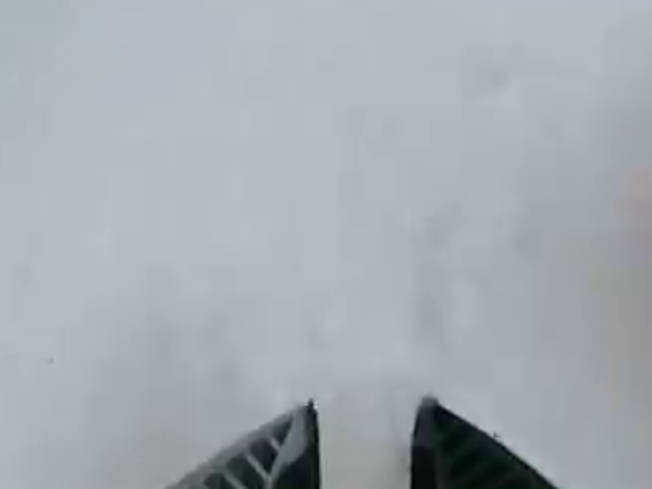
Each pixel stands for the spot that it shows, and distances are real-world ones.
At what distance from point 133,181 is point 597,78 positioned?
0.378ft

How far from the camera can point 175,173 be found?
8.72 inches

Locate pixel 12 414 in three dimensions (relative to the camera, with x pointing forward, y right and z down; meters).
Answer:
(0.215, -0.074, 0.040)

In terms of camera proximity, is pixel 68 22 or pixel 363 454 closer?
pixel 363 454

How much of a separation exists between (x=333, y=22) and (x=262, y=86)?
0.075 ft

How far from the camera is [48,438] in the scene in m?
0.207

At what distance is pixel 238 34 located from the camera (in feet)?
0.758

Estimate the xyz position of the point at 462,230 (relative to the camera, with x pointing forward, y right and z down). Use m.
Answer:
(0.177, 0.027, -0.003)

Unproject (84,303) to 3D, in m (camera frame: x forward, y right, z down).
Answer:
(0.218, -0.058, 0.014)

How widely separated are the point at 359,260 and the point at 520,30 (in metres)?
0.060

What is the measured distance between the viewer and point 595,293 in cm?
15.9

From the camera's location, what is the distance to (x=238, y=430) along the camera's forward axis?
7.20 inches

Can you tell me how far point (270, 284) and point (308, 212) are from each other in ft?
0.058

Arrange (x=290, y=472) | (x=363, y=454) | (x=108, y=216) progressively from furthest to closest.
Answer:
1. (x=108, y=216)
2. (x=363, y=454)
3. (x=290, y=472)

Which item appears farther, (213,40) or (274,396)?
(213,40)

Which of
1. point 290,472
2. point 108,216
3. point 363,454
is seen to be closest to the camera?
point 290,472

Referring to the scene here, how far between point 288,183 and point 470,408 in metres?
0.070

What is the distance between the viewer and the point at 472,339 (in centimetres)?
16.7

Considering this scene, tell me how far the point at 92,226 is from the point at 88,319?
1.01 inches

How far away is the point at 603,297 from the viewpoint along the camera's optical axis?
0.158 metres

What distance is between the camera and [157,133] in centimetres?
23.0

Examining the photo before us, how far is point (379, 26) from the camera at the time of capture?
209 mm

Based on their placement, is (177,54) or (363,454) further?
(177,54)
